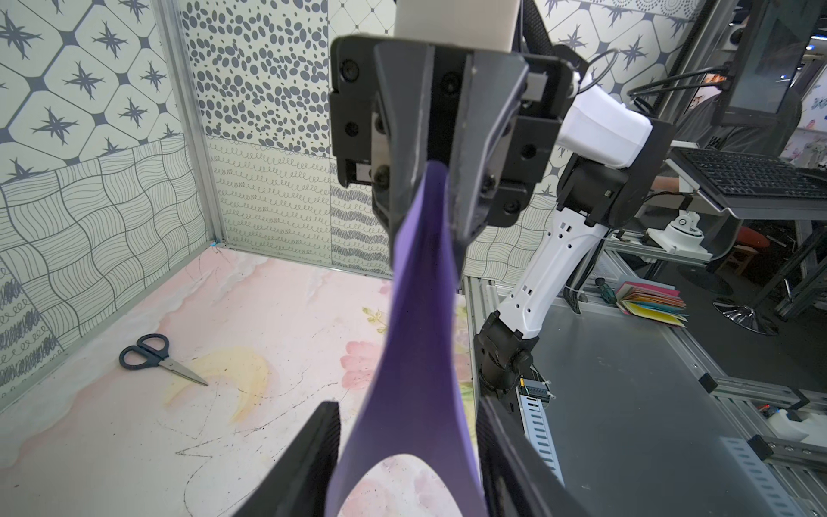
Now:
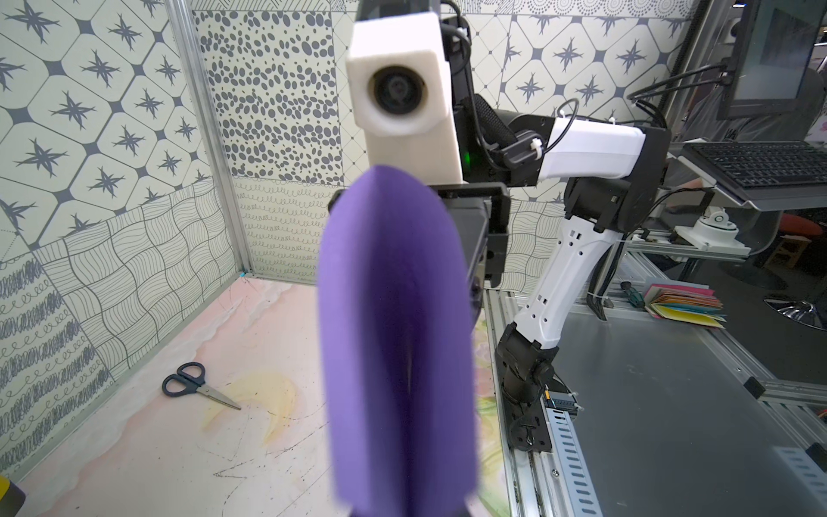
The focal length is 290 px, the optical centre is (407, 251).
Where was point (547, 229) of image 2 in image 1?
[534, 221]
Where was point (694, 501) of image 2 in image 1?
[650, 485]
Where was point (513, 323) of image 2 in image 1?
[496, 312]
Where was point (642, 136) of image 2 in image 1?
[650, 127]
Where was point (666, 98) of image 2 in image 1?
[661, 98]
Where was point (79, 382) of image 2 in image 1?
[20, 349]
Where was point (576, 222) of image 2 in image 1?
[568, 214]
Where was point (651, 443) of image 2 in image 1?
[615, 431]
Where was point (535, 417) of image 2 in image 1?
[510, 404]
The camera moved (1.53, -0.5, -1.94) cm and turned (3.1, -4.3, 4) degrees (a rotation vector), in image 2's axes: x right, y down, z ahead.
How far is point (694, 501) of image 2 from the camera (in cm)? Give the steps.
In image 1: (650, 485)
Lens distortion: small, but non-square pixels can throw off triangulation
Estimated depth ~ 42.7 cm
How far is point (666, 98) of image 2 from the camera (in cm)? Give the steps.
In image 1: (661, 98)
Lens distortion: small, but non-square pixels can throw off triangulation
Estimated depth ~ 55.9 cm
